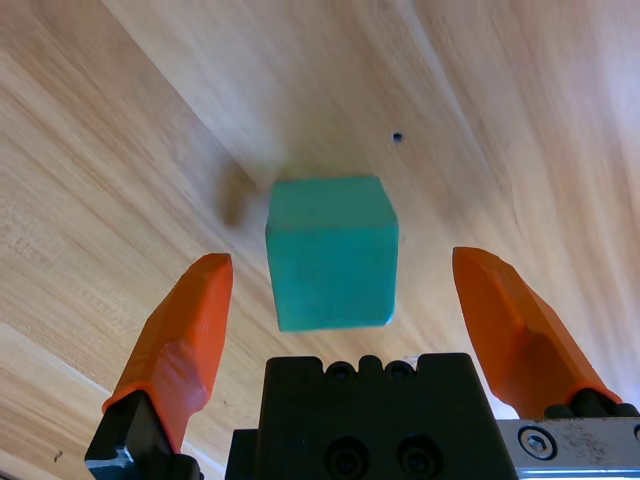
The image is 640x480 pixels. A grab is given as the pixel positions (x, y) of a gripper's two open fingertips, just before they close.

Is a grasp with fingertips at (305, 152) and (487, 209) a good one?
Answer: No

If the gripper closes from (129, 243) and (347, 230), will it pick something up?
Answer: No

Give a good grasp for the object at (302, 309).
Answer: [[246, 241], [410, 231]]

